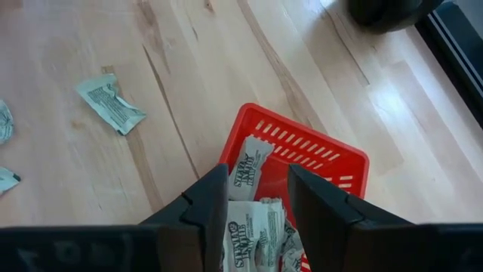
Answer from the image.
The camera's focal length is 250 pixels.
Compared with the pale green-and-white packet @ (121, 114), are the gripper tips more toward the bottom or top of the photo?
Bottom.
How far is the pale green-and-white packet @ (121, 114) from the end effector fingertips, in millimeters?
158 mm.
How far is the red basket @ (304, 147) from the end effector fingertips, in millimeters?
108 mm.
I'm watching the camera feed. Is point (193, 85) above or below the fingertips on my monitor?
Above.
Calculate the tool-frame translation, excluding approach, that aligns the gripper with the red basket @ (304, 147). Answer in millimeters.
Right: 43 mm, down: 27 mm.
